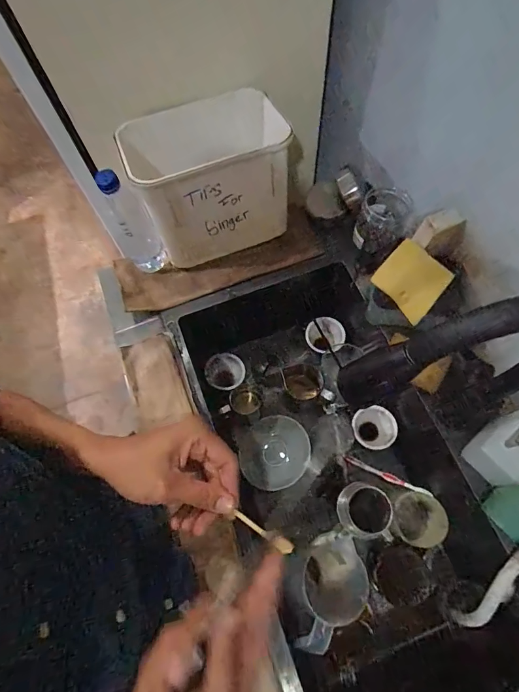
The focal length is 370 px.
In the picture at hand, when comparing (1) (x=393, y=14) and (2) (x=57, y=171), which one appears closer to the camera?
(1) (x=393, y=14)

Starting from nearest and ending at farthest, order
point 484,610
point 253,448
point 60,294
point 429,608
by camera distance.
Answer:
point 484,610 → point 429,608 → point 253,448 → point 60,294

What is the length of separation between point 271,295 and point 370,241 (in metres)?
0.22

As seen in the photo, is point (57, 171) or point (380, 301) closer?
point (380, 301)

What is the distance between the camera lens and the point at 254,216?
67.9cm

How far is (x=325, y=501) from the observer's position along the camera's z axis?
0.77 meters

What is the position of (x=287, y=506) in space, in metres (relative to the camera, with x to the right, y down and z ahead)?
(0.058, 0.334, 0.778)

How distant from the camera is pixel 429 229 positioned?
585mm

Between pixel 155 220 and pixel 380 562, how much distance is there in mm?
733

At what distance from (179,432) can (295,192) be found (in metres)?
0.68

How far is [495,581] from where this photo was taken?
549mm

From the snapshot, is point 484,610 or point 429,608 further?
point 429,608

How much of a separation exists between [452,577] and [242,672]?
1.678 feet

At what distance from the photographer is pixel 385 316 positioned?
66.7 centimetres

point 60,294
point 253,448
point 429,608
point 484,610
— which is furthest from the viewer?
point 60,294

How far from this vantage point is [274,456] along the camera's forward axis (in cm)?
80.7

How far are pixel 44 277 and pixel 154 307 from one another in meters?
1.44

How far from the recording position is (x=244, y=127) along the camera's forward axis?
692 millimetres

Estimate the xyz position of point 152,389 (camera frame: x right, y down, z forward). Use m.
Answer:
(-0.199, 0.081, 0.696)

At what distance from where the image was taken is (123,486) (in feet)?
1.05

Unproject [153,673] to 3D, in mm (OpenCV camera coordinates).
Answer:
(-70, 217, 248)

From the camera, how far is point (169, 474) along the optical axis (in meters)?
0.32

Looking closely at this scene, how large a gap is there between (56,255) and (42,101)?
1421mm
